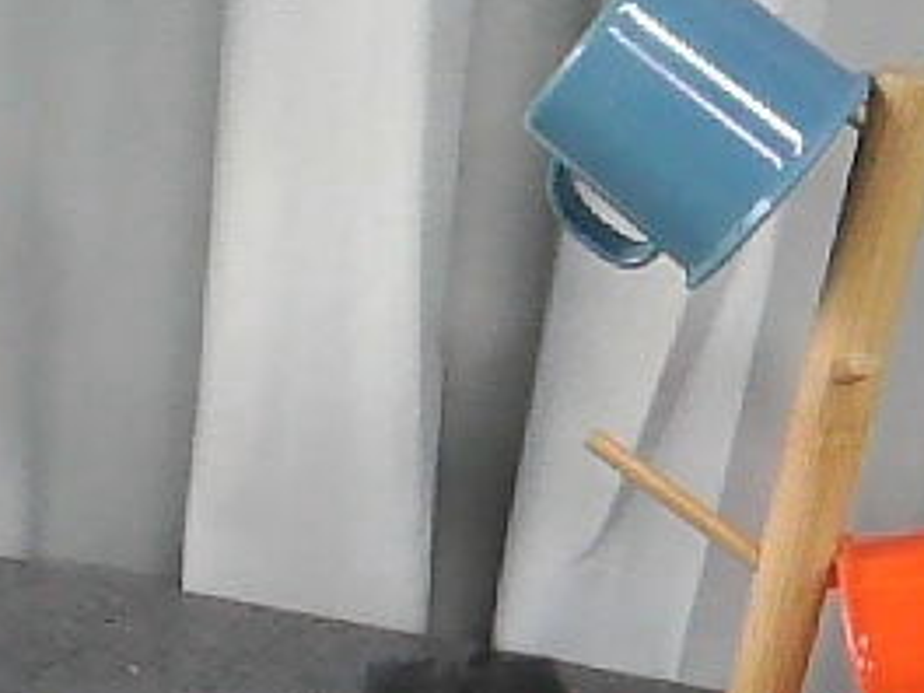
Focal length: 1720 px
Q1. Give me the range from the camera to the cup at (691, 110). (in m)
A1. 0.442 m

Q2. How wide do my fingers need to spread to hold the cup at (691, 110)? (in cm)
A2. 6.6 cm

